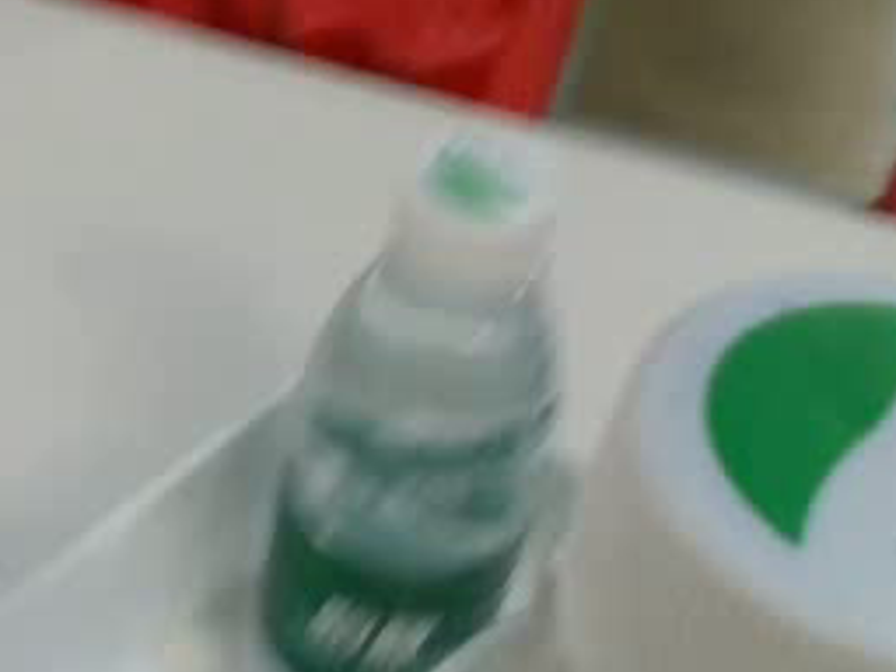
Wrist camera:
- Would you advise leaving a bigger empty area for the bottle @ (x=428, y=393) than for the cap @ (x=474, y=218) on a desk?
- Yes.
- If one were laid flat on top of the other, which could end up completely hidden from above, the bottle @ (x=428, y=393) or the cap @ (x=474, y=218)?
- The cap.
